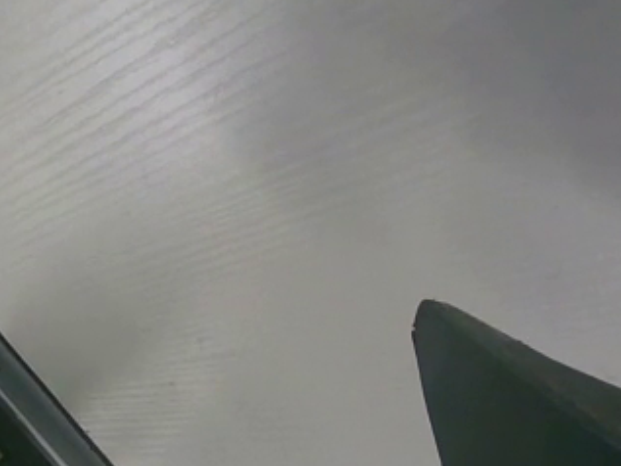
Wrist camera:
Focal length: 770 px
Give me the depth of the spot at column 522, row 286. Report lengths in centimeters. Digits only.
20.9

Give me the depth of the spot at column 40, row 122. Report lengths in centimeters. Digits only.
23.7

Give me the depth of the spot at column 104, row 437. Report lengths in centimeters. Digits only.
35.3

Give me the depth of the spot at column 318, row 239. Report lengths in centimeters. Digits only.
22.5

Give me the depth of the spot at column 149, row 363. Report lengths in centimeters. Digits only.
29.9

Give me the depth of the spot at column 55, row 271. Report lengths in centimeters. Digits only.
28.5

